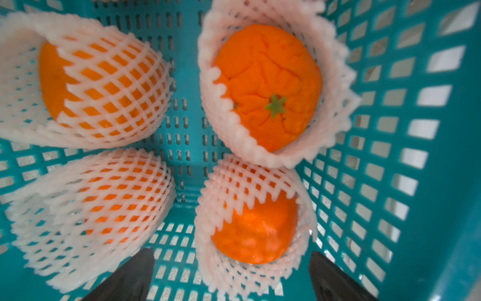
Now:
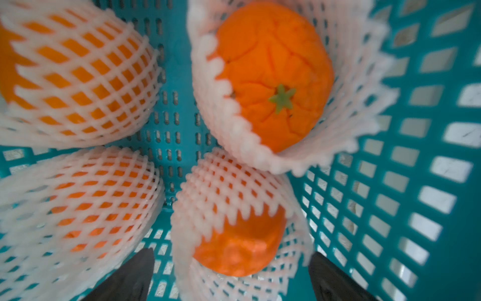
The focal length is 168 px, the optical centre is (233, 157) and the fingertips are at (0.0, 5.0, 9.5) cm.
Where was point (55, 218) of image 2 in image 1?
[88, 205]
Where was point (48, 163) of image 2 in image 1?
[80, 161]
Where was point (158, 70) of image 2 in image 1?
[170, 80]
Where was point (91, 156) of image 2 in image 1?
[114, 156]
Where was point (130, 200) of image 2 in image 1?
[147, 194]
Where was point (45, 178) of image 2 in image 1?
[80, 173]
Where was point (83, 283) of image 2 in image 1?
[109, 262]
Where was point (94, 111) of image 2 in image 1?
[119, 117]
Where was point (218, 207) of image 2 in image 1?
[227, 203]
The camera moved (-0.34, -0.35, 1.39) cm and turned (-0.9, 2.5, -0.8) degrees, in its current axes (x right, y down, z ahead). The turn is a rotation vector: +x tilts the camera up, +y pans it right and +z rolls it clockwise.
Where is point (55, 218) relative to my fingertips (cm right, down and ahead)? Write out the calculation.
In image 1: (88, 205)
Lens distortion: small
Without the rotation = (88, 205) rotated by (0.9, -2.5, 0.8) degrees = (75, 202)
Shift in x = 75 − 55 = 20 px
Pixels from centre = 75 − 233 = -158 px
Depth = (focal length × move right − pixels from centre × move ahead) ÷ shift = (168 × (-0.34) − (-158) × 1.39) ÷ 20 = (-57.12 − (-219.62)) ÷ 20 = 162.5 ÷ 20 = 8.1 cm
Right of the camera ≈ -8.6 cm
Down from the camera ≈ 2.7 cm
Offset = (right, down, depth) − fingertips = (-8.6, 2.7, 8.1) − (0.0, 5.0, 9.5) = (-8.6, -2.3, -1.4) cm
Is that point where the fingertips would close? no
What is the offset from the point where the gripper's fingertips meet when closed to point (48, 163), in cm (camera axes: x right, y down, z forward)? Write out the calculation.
In image 1: (80, 161)
Lens distortion: small
Without the rotation = (80, 161) rotated by (0.9, -2.5, 0.8) degrees = (66, 156)
Shift in x = 66 − 48 = 18 px
Pixels from centre = 66 − 233 = -167 px
Depth = (focal length × move right − pixels from centre × move ahead) ÷ shift = (168 × (-0.34) − (-167) × 1.39) ÷ 18 = (-57.12 − (-232.13)) ÷ 18 = 175.01 ÷ 18 = 9.7 cm
Right of the camera = (x − centre x) × depth ÷ focal length = (48 − 233) × 9.7 ÷ 168 = -10.7 cm
Down from the camera = (y − centre y) × depth ÷ focal length = (163 − 157) × 9.7 ÷ 168 = 0.3 cm
Offset = (right, down, depth) − fingertips = (-10.7, 0.3, 9.7) − (0.0, 5.0, 9.5) = (-10.7, -4.7, 0.2) cm
Is that point where the fingertips would close? no
